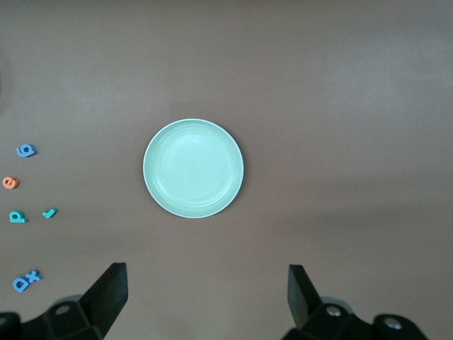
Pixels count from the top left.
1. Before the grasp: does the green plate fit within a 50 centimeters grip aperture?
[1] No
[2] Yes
2
